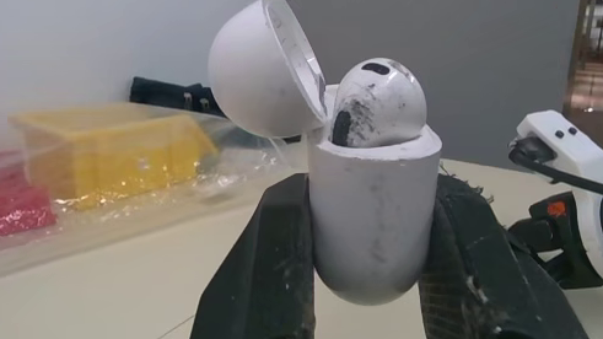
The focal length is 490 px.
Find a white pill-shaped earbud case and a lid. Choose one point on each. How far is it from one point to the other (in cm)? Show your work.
White pill-shaped earbud case: at (375, 151), depth ≈ 7.0 cm
Lid: at (263, 66), depth ≈ 7.0 cm
Gap across the image ≈ 2.0 cm
Depth gap = 7.0 - 7.0 = 0.0 cm
Distance = sqrt(gap across the image^2 + depth gap^2) = sqrt(2.0^2 + 0.0^2) = 2.0 cm
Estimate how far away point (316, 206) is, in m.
0.08
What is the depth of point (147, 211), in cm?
45.8
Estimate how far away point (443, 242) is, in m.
0.07
